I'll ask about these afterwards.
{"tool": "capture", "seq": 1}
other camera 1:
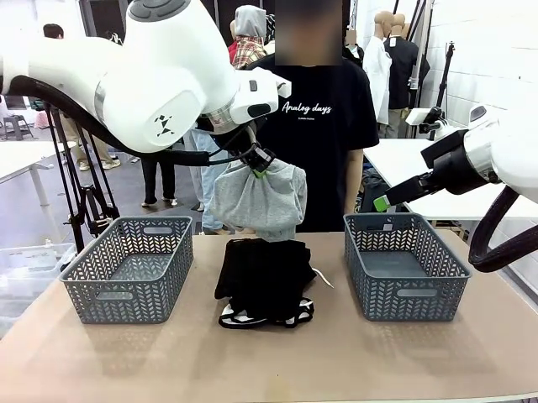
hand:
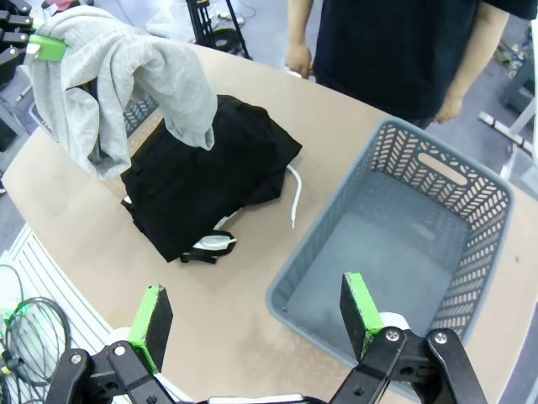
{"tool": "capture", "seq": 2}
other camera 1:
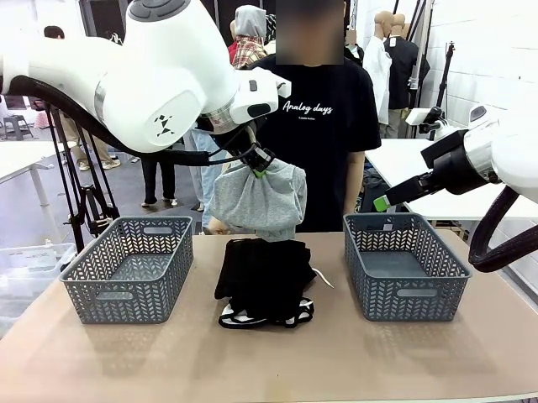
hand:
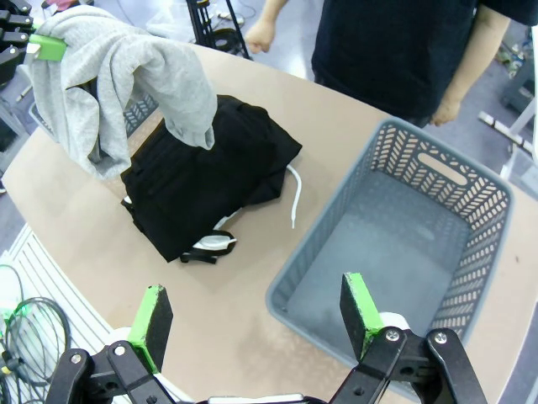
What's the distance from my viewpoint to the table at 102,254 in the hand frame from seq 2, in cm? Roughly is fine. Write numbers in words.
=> Forty-nine centimetres
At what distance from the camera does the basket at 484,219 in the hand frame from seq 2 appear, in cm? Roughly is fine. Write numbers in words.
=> Thirty-nine centimetres
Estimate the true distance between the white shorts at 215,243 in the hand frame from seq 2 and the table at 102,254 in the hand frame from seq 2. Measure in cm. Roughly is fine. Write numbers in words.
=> Twenty-three centimetres
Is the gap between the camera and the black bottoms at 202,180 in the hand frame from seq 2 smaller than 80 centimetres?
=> Yes
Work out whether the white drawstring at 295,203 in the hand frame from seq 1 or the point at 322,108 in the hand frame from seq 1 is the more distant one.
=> The point at 322,108 in the hand frame from seq 1
